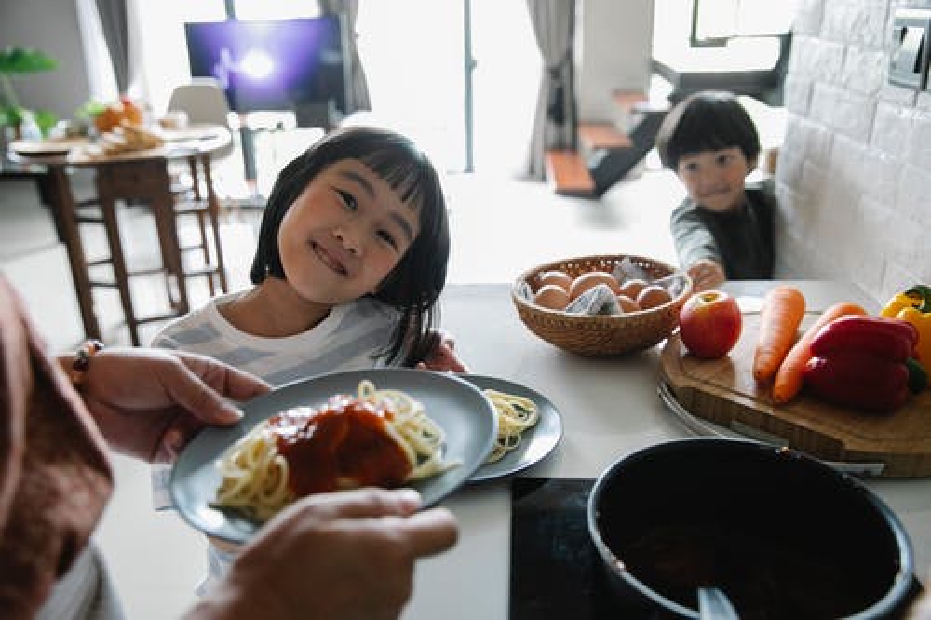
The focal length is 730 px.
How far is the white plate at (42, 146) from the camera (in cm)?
343.0
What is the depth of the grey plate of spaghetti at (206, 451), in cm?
75.4
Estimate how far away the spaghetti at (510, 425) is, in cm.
93.6
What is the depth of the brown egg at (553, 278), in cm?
126.6
